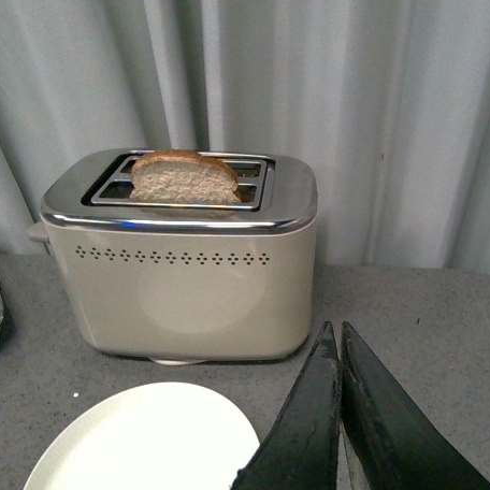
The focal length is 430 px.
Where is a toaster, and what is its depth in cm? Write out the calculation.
Pixel: (172, 283)
Edge pixels: (53, 254), (313, 261)
Size in pixels = sqrt((313 - 53)**2 + (261 - 254)**2) = 260 px
True size ~ 23.7 cm
Depth = focal length * true size / size in pixels = 430 * 23.7 / 260 = 39.2 cm
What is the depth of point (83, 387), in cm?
43.0
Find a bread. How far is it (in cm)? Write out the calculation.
Pixel: (164, 175)
Edge pixels: (130, 175), (236, 178)
Size in pixels = sqrt((236 - 130)**2 + (178 - 175)**2) = 106 px
True size ~ 9.4 cm
Depth = focal length * true size / size in pixels = 430 * 9.4 / 106 = 38.1 cm
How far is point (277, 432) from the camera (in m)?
0.066
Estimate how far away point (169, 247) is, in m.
0.365
